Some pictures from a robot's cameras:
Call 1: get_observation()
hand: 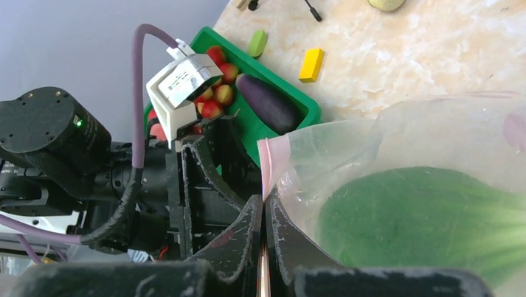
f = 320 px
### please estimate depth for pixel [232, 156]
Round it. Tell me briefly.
Maybe 32 cm.

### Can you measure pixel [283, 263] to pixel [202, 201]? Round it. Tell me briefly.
About 18 cm apart.

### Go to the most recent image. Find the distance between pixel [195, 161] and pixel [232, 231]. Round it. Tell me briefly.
Straight line: 15 cm.

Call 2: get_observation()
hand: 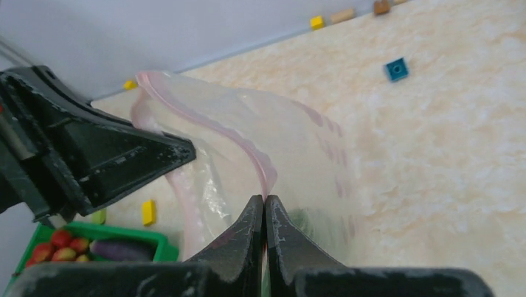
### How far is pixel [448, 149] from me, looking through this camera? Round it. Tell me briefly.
Around 46 cm.

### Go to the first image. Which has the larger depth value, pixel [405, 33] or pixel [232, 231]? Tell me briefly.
That would be pixel [405, 33].

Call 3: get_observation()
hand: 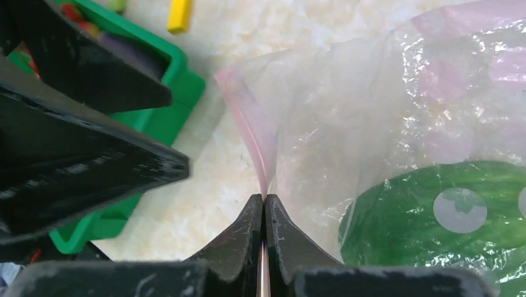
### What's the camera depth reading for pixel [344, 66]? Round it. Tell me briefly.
I'd estimate 30 cm.

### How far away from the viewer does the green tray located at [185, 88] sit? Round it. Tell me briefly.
Around 35 cm.

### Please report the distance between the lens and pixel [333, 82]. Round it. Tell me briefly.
Its depth is about 30 cm.

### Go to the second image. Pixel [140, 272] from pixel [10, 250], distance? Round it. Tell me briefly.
My estimate is 96 cm.

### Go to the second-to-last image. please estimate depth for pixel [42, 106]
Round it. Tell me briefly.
It's about 20 cm away.

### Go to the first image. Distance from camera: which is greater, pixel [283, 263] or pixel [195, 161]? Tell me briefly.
Pixel [195, 161] is further away.

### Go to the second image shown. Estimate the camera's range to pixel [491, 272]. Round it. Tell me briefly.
Roughly 37 cm.

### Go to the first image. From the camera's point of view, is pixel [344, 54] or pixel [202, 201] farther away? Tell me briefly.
pixel [344, 54]

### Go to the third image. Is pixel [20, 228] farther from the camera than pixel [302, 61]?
No.

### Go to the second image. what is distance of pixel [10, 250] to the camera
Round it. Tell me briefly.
The camera is 76 cm from pixel [10, 250].

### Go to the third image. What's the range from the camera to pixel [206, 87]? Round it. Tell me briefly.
It's about 37 cm away.

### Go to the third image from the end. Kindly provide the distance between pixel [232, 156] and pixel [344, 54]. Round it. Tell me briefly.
It's about 24 cm.

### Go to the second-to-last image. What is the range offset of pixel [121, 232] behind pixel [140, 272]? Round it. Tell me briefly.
Pixel [121, 232] is 55 cm farther back.

